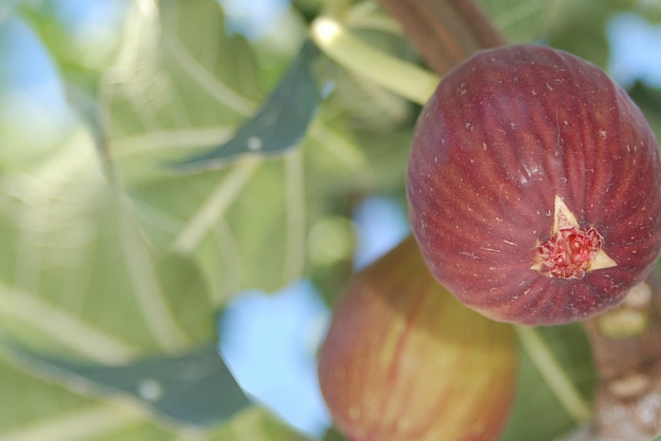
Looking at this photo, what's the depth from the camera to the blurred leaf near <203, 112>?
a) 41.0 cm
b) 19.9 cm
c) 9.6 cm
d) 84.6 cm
a)
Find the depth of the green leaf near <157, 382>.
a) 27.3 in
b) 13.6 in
b)
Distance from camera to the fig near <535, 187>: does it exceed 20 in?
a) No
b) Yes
a)
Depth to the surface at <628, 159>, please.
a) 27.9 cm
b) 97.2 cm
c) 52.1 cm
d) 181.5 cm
a)
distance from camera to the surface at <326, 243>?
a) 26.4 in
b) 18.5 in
b)
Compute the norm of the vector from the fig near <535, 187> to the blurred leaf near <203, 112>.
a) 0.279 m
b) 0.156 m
b)
